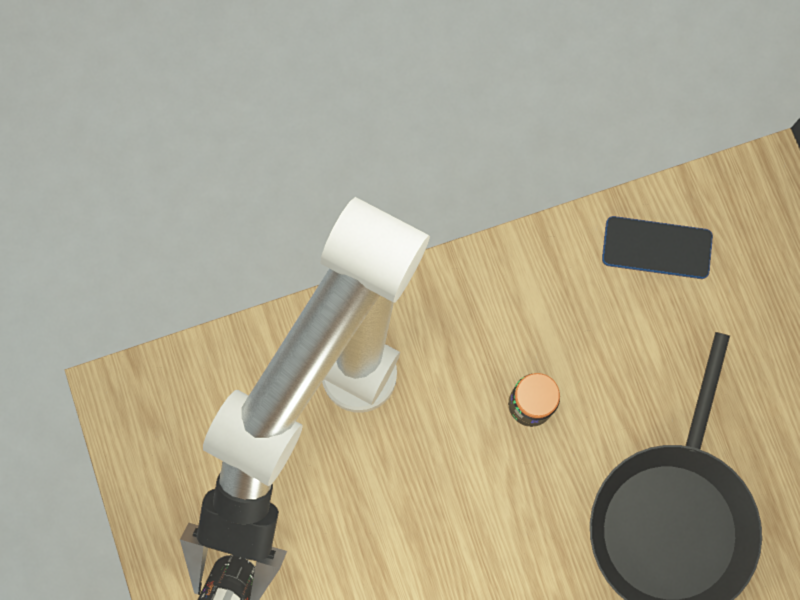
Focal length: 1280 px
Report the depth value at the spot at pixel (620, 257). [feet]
6.2

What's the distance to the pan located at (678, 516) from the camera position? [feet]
6.0

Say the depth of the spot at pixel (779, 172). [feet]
6.4

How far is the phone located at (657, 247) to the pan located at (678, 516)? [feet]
1.3

